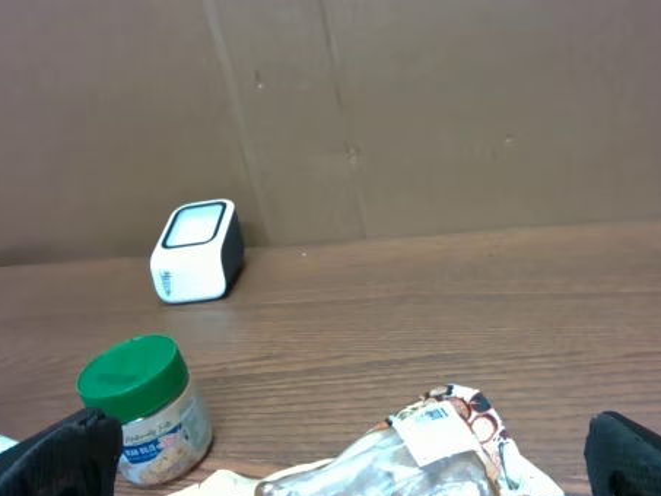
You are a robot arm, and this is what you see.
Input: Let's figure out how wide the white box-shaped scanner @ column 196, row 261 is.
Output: About 10.8 centimeters across.
